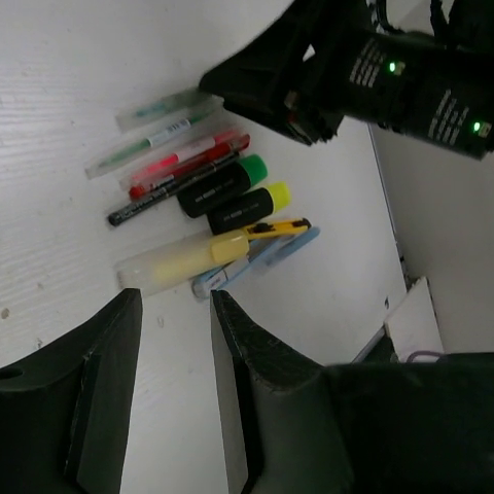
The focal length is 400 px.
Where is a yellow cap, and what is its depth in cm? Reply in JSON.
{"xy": [280, 190], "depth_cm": 38.7}
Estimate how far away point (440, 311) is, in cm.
68.0
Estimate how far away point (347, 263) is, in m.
0.499
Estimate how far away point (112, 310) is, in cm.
11.8
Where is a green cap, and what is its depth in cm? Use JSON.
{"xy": [252, 164], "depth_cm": 36.3}
